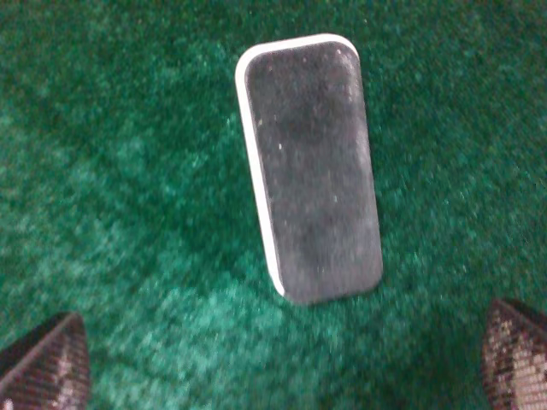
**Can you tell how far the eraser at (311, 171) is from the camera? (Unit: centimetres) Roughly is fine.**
25 centimeters.

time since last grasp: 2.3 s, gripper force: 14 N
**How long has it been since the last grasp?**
2.3 s

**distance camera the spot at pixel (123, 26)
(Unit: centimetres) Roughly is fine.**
25 centimeters.

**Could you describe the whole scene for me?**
A dark grey rounded rectangular object with a white edge, which looks like a whiteboard eraser, lies on a fuzzy green surface. Two blurry, textured gripper fingers poke in at the lower left and lower right corners. Nothing else is lying on the surface.

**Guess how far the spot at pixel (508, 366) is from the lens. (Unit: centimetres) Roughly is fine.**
12 centimeters.

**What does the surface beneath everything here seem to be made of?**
Fuzzy fabric, like carpet or felt

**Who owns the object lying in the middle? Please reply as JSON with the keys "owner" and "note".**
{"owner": null, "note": "The photo doesn't show who owns it."}

